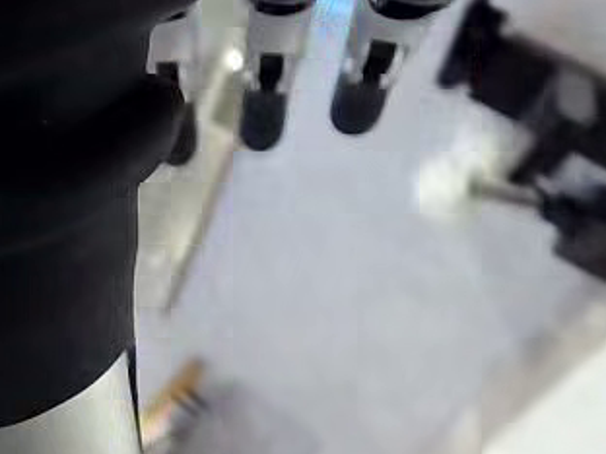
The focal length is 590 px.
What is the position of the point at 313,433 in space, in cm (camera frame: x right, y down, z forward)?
(0.9, 21.3, 62.2)

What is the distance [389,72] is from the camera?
0.557ft

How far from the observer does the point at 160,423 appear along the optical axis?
0.690 m

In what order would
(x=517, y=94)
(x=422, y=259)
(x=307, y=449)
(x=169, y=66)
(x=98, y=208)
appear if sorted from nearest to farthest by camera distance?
(x=98, y=208)
(x=169, y=66)
(x=517, y=94)
(x=422, y=259)
(x=307, y=449)

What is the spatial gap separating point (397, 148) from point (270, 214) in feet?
0.426

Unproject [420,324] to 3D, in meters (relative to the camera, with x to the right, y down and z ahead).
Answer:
(0.098, 0.083, 0.527)

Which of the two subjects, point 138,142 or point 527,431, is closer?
point 138,142

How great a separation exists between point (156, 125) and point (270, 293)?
0.512m

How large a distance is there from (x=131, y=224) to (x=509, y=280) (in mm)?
447

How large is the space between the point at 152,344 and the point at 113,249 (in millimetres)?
622

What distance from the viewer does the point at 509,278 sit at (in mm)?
481

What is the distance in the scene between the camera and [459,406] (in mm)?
545

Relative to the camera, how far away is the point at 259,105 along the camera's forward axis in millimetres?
203

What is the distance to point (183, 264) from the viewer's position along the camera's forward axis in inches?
23.27

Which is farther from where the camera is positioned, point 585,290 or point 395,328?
point 395,328

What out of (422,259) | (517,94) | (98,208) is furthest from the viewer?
(422,259)

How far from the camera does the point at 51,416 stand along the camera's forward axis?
6.6cm

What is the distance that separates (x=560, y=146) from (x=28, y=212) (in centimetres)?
39.3

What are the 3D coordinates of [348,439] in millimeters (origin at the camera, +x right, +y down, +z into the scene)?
(43, 212, 608)

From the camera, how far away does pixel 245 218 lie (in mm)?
545

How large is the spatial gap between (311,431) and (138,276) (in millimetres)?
242

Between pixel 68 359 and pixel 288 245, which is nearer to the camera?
pixel 68 359

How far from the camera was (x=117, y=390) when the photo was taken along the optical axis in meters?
0.075
